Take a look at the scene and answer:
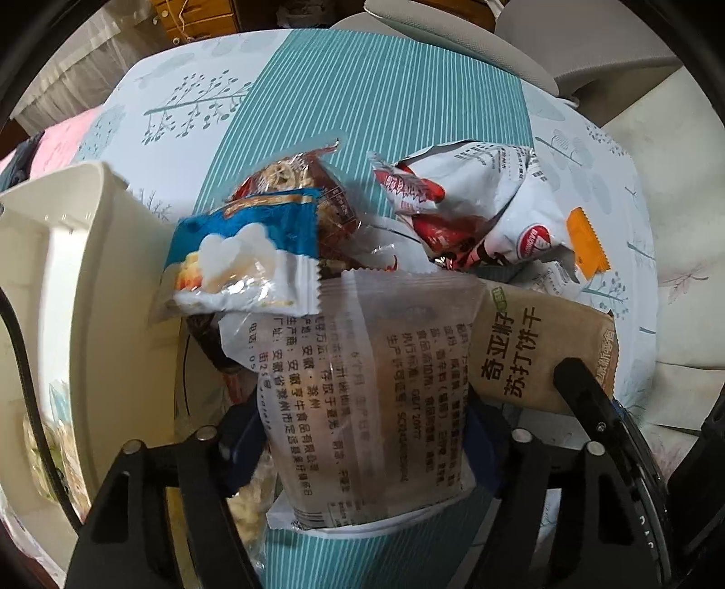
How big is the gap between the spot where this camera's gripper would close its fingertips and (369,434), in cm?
4.7

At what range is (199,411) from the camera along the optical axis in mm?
137

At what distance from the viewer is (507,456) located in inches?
2.57

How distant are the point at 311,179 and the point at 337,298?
62 millimetres

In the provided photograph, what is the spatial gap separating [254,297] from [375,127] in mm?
146

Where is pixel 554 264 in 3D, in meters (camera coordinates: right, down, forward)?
(0.120, -0.027, 0.143)

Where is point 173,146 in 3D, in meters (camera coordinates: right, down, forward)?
(-0.139, -0.119, 0.146)

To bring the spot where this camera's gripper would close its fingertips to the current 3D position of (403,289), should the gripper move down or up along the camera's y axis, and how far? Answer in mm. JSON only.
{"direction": "up", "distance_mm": 41}

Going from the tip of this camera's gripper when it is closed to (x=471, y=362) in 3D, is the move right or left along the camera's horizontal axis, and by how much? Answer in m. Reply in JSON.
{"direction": "right", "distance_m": 0.055}

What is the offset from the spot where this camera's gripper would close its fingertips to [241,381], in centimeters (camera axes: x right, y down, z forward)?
(-6.2, 0.4, 0.3)

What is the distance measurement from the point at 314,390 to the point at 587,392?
11.7 cm

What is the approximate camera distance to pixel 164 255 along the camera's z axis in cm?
10.6

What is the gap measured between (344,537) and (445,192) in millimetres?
201

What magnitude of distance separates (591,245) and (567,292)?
0.169 feet

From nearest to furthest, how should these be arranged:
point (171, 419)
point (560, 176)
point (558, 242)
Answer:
point (558, 242)
point (171, 419)
point (560, 176)

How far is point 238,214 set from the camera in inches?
3.58

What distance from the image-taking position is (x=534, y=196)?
0.087 m

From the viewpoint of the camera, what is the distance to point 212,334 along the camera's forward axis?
0.385 ft

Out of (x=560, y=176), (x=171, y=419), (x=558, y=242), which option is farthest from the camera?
(x=560, y=176)

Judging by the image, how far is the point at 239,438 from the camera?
2.81 inches

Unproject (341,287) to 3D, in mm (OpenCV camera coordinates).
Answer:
(-7, -7, 96)

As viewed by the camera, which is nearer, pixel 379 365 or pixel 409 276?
pixel 379 365

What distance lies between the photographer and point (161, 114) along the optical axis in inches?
5.77

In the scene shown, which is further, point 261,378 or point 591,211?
point 591,211

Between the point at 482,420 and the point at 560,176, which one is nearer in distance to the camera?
the point at 482,420

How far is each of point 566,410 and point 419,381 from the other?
0.097 metres

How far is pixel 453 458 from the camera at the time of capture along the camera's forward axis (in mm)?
91
